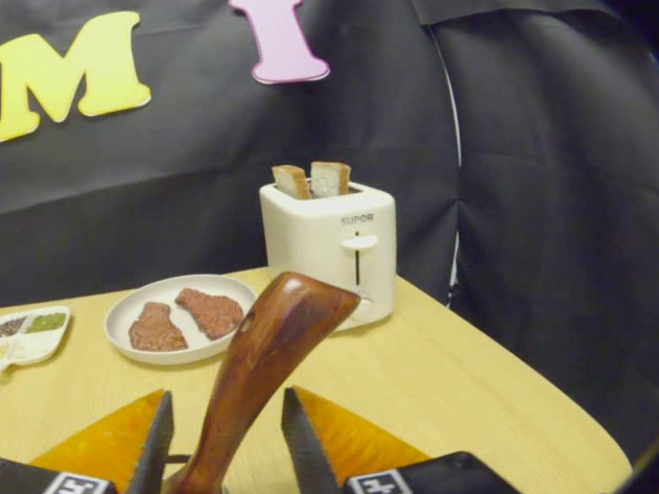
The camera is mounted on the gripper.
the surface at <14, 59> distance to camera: 34.0 centimeters
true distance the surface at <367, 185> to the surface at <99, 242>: 58.8 centimeters
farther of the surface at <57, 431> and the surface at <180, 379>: The surface at <180, 379>
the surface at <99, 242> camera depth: 52.0 centimeters
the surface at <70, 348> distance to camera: 29.6 centimeters
